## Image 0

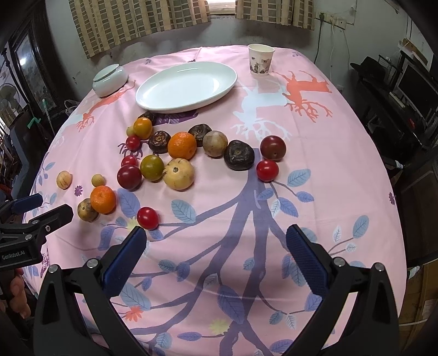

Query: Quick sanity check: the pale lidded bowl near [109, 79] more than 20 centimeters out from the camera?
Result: Yes.
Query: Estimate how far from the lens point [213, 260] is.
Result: 19.3 centimeters.
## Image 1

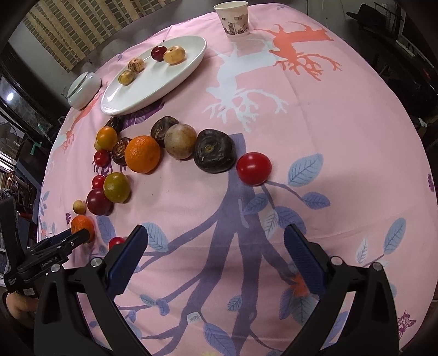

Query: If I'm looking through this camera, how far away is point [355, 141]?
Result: 13.9 centimeters.
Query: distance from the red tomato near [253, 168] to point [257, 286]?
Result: 11.1 centimeters.
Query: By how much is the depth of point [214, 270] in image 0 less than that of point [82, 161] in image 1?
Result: 9.6 centimeters.
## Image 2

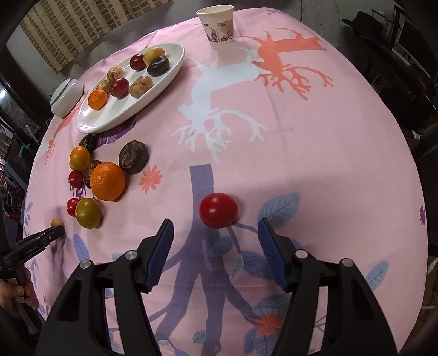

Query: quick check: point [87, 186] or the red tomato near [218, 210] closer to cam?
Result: The red tomato near [218, 210].
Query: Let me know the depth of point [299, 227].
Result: 13.3 centimeters.
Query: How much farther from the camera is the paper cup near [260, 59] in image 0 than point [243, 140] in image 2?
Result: 17.5 centimeters.
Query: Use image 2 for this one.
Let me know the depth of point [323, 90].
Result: 16.5 centimeters.
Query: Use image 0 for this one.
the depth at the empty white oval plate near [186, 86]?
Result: 39.4 centimeters.
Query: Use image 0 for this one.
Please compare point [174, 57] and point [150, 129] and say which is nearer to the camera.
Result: Point [150, 129].
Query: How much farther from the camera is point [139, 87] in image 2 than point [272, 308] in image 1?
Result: 9.3 centimeters.
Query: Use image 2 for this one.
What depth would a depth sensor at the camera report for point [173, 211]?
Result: 16.8 centimeters.
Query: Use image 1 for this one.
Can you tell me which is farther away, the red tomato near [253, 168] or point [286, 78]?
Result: Point [286, 78].
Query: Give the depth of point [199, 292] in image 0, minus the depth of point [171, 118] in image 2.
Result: -4.2 centimeters.
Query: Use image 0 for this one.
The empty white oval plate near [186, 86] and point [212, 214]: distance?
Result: 34.6 centimeters.
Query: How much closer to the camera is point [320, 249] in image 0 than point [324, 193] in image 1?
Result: 6.6 centimeters.
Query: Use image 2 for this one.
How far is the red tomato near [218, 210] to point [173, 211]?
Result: 5.8 centimeters.
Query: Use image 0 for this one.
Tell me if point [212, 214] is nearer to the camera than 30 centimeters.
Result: Yes.
